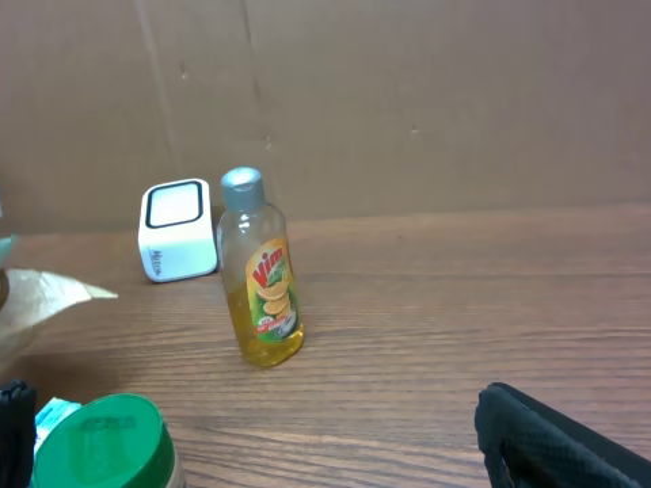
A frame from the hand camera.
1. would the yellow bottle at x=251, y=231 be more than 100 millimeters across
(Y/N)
N
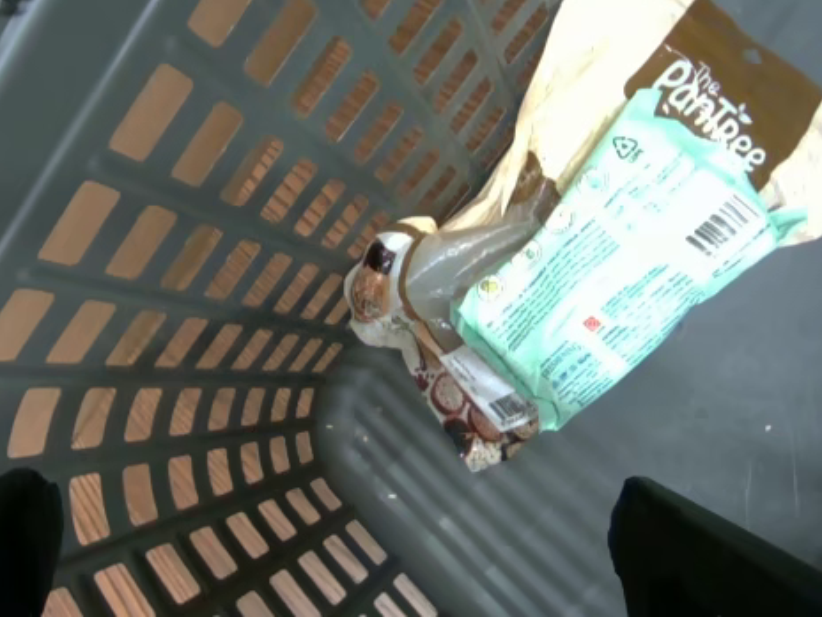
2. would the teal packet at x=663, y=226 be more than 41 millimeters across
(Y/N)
Y
